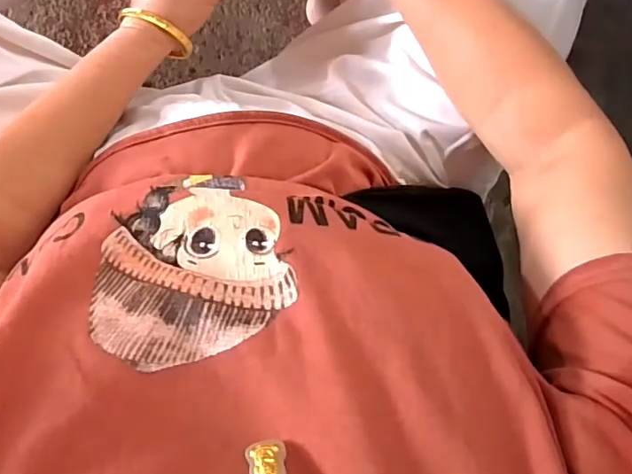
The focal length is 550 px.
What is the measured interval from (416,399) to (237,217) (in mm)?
124

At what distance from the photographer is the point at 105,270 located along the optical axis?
23.8cm

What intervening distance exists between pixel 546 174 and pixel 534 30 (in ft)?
0.32

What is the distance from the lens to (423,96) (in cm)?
41.2

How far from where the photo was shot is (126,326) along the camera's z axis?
214mm

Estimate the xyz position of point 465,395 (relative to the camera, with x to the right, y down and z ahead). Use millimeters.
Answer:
(61, 64, 206)

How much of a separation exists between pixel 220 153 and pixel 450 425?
0.22 m

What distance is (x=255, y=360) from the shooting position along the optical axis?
21.3cm

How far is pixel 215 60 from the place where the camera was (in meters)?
0.81

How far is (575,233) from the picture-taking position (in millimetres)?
285

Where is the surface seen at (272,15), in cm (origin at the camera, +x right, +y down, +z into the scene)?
(-5.9, -33.7, 78.5)

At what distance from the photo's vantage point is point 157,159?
329 mm

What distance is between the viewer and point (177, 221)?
263mm

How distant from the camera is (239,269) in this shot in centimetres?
24.5

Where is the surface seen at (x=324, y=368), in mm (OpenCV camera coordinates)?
(5, 51, 210)

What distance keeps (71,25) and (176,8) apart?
50.4 centimetres
